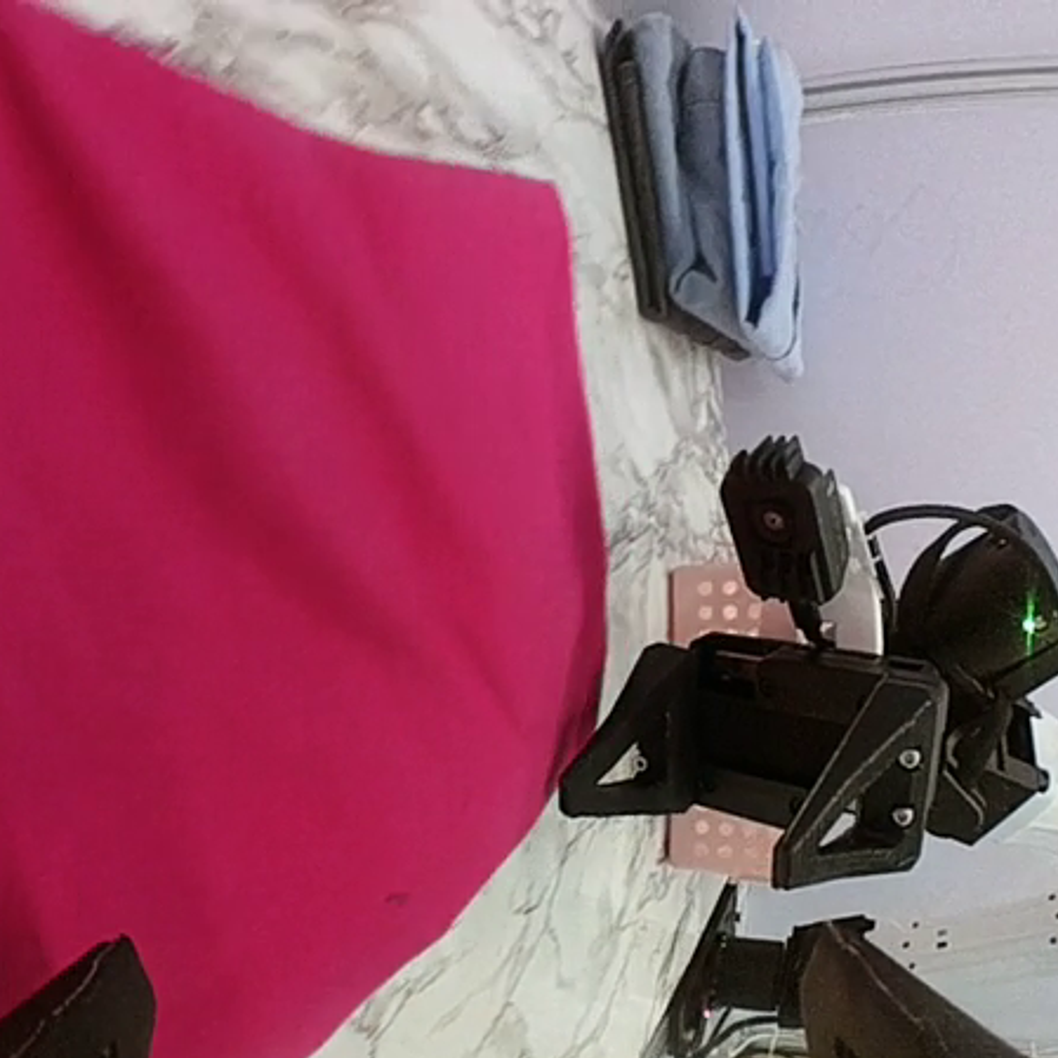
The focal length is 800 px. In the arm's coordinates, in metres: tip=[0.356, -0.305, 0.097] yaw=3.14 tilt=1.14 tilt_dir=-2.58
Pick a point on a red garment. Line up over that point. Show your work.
Red garment: at (168, 717)
Where the gripper would land: (129, 895)
Error right in the picture ≈ 0.010 m
Error up in the picture ≈ 0.032 m
Picture right, in the arm's axes = (cos(yaw), sin(yaw)) = (cos(3.14), sin(3.14)) = (-1.000, 0.002)
Picture up, in the arm's axes = (-sin(yaw), cos(yaw)) = (-0.002, -1.000)
Move = error right × picture right + error up × picture up = 0.010 × (-1.000, 0.002) + 0.032 × (-0.002, -1.000) = (-0.010, -0.032) m
Goal = tip + move = (0.356, -0.305) + (-0.010, -0.032) = (0.346, -0.337) m
Length of the move = √((-0.010)² + (-0.032)²) = 0.034 m
Lined up before the move (within 0.02 m)? 0.034 ≥ 0.02, so no
